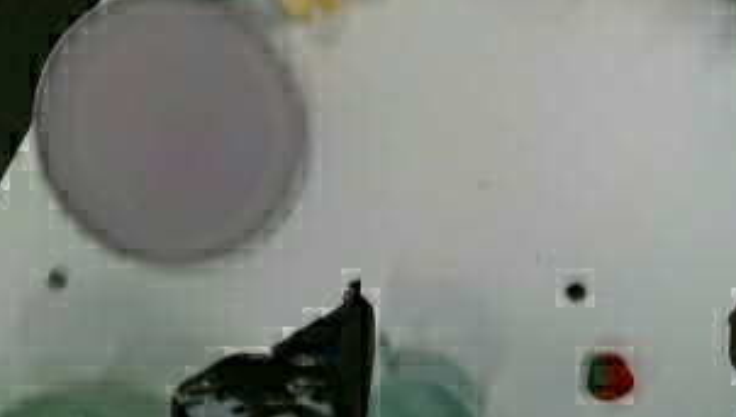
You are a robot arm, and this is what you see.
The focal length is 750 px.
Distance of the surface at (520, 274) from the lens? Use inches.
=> 25.0 inches
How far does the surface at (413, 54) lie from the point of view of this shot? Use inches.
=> 25.1 inches
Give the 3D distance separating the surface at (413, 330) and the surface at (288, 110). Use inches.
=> 8.2 inches
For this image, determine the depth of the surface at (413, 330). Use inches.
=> 24.6 inches
